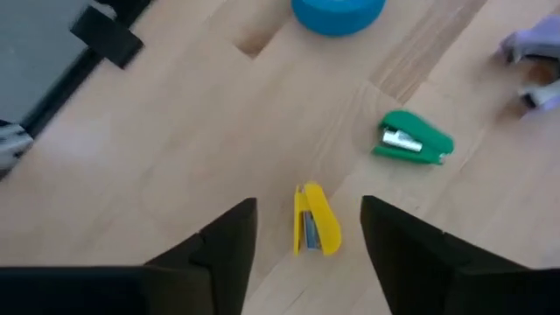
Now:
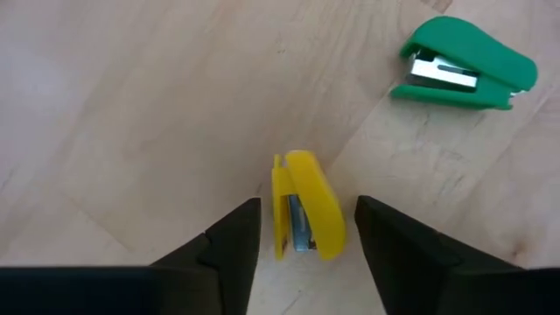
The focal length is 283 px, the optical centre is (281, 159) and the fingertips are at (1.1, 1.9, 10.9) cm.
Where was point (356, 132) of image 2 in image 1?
[350, 174]
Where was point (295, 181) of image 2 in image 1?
[309, 202]
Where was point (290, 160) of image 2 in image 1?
[306, 188]
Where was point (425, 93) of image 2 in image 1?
[392, 152]
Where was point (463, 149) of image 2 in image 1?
[417, 189]
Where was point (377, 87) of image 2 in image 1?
[363, 146]
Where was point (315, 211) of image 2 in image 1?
[322, 222]
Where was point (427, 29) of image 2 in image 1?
[391, 115]
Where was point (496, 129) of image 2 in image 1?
[437, 177]
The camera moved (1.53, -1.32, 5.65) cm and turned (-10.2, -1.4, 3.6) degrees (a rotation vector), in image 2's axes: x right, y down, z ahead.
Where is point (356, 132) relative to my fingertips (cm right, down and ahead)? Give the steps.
Same point in image 1: (350, 174)
Lens distortion: small
Corrected for the turn = (350, 174) rotated by (10.2, 1.4, -3.6) degrees = (357, 119)
Disparity in y = 119 - 132 = -13 px
Pixels from centre = 119 - 159 = -40 px
Depth = (focal length * move down - pixels from centre * move ahead) / disparity = (283 * (-1.32) - (-40) * 5.65) / (-13) = (-373.56 - (-226)) / (-13) = -147.56 / (-13) = 11.4 cm
Right of the camera = (x - centre x) * depth / focal length = (356 - 281) * 11.4 / 283 = 3.0 cm
Down from the camera = (y - centre y) * depth / focal length = (132 - 159) * 11.4 / 283 = -1.1 cm
From the fingertips = (right, down, depth) - fingertips = (3.0, -1.1, 11.4) - (1.1, 1.9, 10.9) = (1.9, -3.0, 0.5) cm
Would the fingertips close on that exact spot? no
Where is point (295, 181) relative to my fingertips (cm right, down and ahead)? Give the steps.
Same point in image 1: (309, 202)
Lens distortion: small
Corrected for the turn = (309, 202) rotated by (10.2, 1.4, -3.6) degrees = (317, 149)
Disparity in y = 149 - 181 = -32 px
Pixels from centre = 149 - 159 = -10 px
Depth = (focal length * move down - pixels from centre * move ahead) / disparity = (283 * (-1.32) - (-10) * 5.65) / (-32) = (-373.56 - (-56.5)) / (-32) = -317.06 / (-32) = 9.9 cm
Right of the camera = (x - centre x) * depth / focal length = (295 - 281) * 9.9 / 283 = 0.5 cm
Down from the camera = (y - centre y) * depth / focal length = (181 - 159) * 9.9 / 283 = 0.8 cm
From the fingertips = (right, down, depth) - fingertips = (0.5, 0.8, 9.9) - (1.1, 1.9, 10.9) = (-0.6, -1.1, -1.0) cm
Would the fingertips close on that exact spot? maybe
